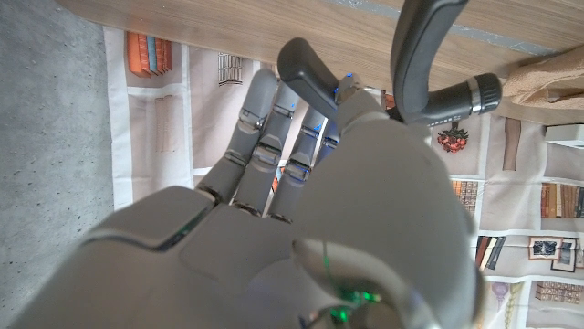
(1) Ranking the surface at <104, 90> and the surface at <185, 14> by distance from the camera, which comes out farther? Reply in plain English.
Solution: Looks like the surface at <104, 90>.
(2) camera to the surface at <70, 217> longer than camera to the surface at <259, 41>? Yes or no?
Solution: yes
(3) Of the surface at <194, 167> and the surface at <532, 35>, which has the smaller depth? Reply in plain English.
Solution: The surface at <532, 35> is closest.
(4) Please report the distance between the lens and the surface at <136, 94>. Reply in plain English.
Solution: It's roughly 52.1cm from the lens.
